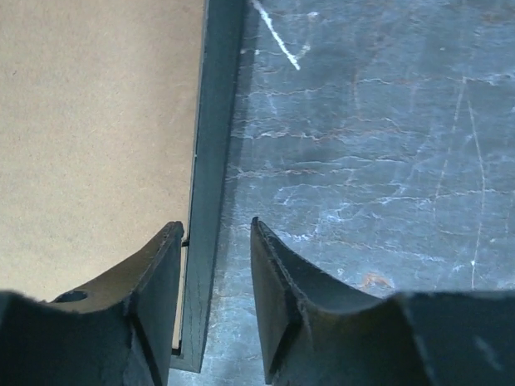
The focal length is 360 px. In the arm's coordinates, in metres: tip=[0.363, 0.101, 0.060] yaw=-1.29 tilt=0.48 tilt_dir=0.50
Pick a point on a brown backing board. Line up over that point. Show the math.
Brown backing board: at (33, 82)
Where the gripper would land: (227, 178)
Error right in the picture ≈ -0.095 m
Error up in the picture ≈ 0.051 m
Picture right, in the arm's axes = (cos(yaw), sin(yaw)) = (cos(-1.29), sin(-1.29)) = (0.277, -0.961)
Picture up, in the arm's axes = (-sin(yaw), cos(yaw)) = (0.961, 0.277)
Move = error right × picture right + error up × picture up = -0.095 × (0.277, -0.961) + 0.051 × (0.961, 0.277) = (0.023, 0.105) m
Goal = tip + move = (0.363, 0.101) + (0.023, 0.105) = (0.386, 0.206) m
Length of the move = √(0.023² + 0.105²) = 0.107 m
Already lined up (within 0.02 m)? 0.107 ≥ 0.02, so no
